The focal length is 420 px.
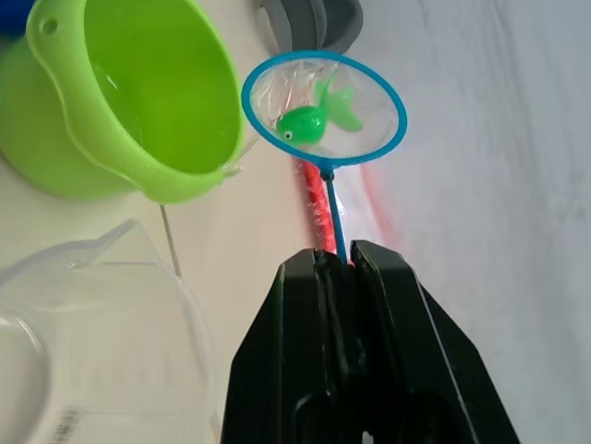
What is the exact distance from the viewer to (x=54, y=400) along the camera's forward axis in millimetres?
208

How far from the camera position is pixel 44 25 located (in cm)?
16.4

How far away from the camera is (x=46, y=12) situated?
0.164 meters

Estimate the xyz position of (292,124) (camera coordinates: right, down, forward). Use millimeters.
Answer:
(-1, -41, 180)

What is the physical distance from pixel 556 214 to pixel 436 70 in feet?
0.895

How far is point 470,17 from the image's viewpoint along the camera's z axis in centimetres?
59.3

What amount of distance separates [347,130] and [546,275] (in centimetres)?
55.7

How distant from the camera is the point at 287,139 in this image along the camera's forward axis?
0.179 meters

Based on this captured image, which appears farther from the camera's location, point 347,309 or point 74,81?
point 74,81

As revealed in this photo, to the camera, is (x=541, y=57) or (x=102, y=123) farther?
(x=541, y=57)

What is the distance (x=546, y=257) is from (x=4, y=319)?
0.638 meters

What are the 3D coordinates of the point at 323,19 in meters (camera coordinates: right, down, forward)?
(0.035, -0.245, 0.514)

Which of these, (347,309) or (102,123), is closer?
(347,309)

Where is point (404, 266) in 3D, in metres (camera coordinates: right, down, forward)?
(0.019, 0.008, 0.073)

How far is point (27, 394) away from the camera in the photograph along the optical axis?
0.202 metres

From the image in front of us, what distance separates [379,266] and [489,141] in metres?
0.614

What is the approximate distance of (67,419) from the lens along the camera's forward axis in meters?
0.209

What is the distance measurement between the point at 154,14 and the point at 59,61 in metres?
0.078

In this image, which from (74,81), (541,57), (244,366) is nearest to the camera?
(244,366)

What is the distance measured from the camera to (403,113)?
18.9cm

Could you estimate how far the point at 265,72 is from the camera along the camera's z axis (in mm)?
189

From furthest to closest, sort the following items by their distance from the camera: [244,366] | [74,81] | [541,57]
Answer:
[541,57], [74,81], [244,366]

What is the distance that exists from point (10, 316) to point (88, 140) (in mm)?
96
